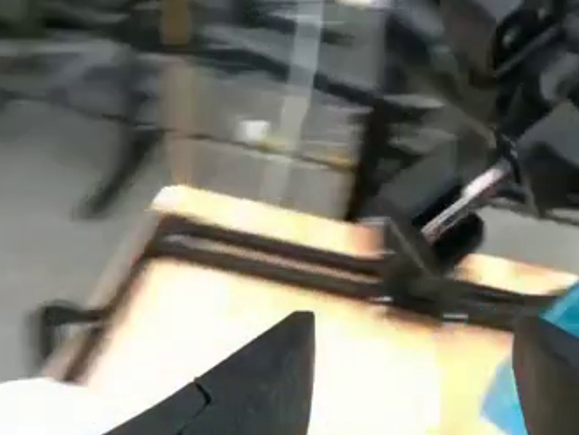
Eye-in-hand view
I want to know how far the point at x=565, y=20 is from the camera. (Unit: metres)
0.241 metres.
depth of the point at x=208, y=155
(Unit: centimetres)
289.0 centimetres.
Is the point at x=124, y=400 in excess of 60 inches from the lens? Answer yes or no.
No.
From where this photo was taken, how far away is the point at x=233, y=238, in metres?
0.846 metres.
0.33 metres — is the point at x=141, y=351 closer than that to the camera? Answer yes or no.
No.
